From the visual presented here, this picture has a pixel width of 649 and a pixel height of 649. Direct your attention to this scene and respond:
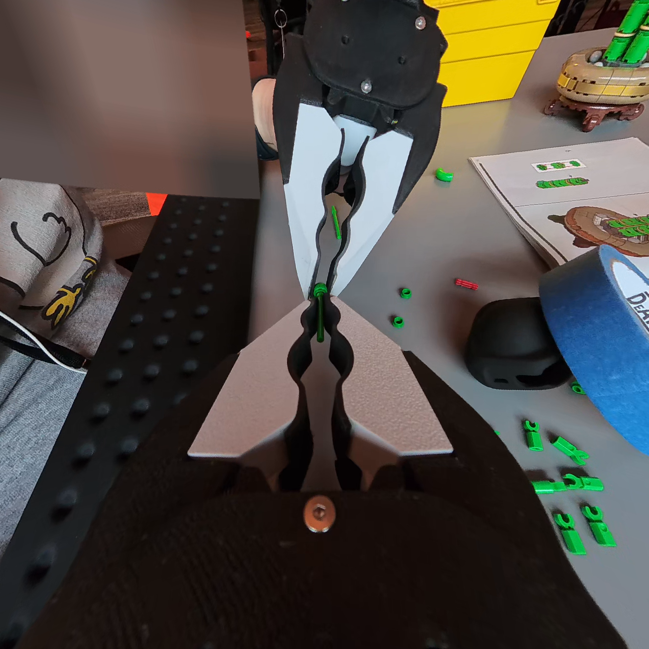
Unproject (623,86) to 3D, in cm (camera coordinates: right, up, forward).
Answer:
(30.3, 24.1, 27.6)

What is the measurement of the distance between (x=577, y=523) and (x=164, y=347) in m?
0.237

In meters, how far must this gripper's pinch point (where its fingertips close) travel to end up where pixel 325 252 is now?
0.103

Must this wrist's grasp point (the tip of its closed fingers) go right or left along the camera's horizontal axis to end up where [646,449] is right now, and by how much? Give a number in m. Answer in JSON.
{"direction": "right", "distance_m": 0.133}

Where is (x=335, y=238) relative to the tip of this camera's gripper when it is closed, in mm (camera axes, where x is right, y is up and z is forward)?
(12, 67, 100)

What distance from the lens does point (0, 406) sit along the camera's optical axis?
6.41 inches

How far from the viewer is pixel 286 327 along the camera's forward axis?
10.9cm

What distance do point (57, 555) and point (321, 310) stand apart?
0.517ft

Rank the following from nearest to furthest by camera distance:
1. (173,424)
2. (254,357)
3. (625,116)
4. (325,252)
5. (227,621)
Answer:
1. (227,621)
2. (173,424)
3. (254,357)
4. (325,252)
5. (625,116)

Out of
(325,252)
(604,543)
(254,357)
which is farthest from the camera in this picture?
(325,252)

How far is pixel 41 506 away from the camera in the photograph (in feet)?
0.428

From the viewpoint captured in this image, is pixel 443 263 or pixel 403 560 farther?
pixel 443 263

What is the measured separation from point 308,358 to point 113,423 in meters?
0.123

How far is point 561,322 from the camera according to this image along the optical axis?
0.120 metres

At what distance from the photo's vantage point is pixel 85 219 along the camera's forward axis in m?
0.255

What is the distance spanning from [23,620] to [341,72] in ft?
0.915

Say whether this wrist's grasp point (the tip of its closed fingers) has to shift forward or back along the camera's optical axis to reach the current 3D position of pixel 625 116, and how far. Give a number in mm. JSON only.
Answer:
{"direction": "forward", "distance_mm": 166}

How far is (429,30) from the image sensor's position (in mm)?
141

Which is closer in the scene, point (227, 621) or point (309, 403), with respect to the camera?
point (227, 621)

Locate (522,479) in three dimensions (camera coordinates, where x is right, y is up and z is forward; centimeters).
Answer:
(4.3, -3.4, 5.9)

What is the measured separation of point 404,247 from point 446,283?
50mm

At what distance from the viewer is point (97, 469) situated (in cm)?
13.7

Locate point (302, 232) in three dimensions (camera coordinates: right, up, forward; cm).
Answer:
(-1.2, 5.1, 15.0)

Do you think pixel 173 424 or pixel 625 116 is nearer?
pixel 173 424

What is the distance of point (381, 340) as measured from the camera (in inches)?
4.00

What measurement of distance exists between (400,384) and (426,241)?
193 millimetres

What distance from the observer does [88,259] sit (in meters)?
0.236
